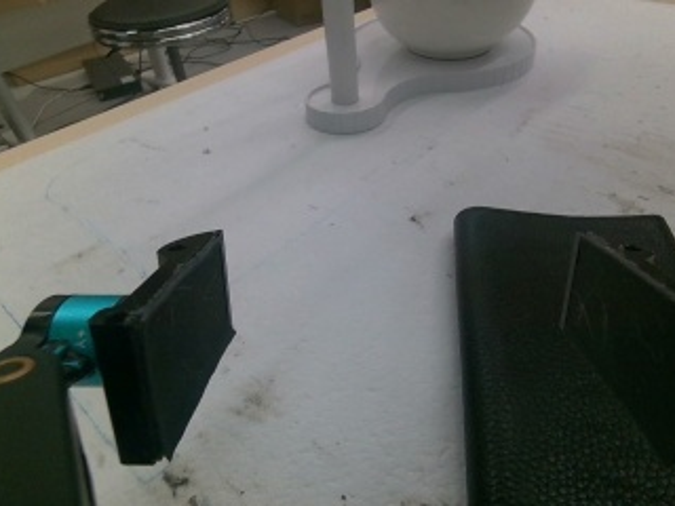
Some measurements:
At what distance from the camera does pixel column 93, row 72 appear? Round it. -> 198 centimeters
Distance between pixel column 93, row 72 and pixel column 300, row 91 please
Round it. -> 200 centimeters
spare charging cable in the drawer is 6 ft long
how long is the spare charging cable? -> The spare charging cable is 6 ft long.
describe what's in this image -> A gripper with two flat black jaws is over a smudged white tabletop, with a black textured wallet-like item at the right, a white rounded bowl on a pale curved stand at the back, and a round stool behind the table.
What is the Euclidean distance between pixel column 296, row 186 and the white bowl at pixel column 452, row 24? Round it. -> 18 centimeters
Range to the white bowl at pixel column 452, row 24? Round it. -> 34 centimeters
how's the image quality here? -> It's a bit dim and soft, with low contrast and fine detail lost.
